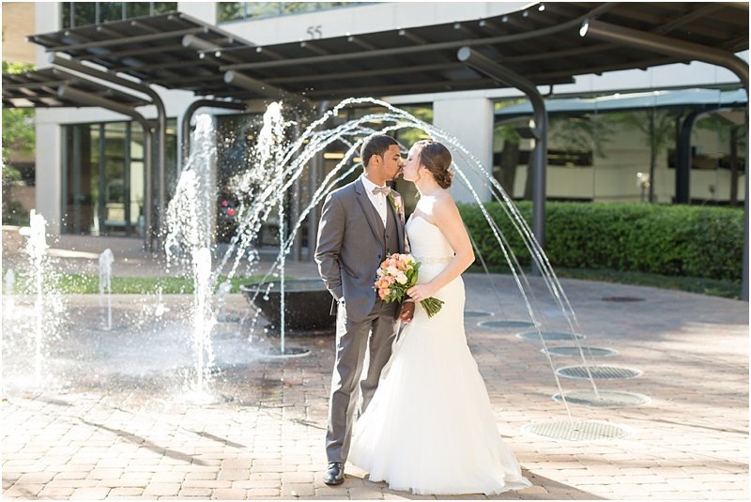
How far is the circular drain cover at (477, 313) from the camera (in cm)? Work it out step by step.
Opposite edges: (464, 313), (494, 313)
True span ≈ 40.4 cm
Span in pixels = 494 − 464 = 30 px
Focal length ≈ 920 px
Depth = focal length × true span / span in pixels = 920 × 40.4 / 30 = 1238.9 cm
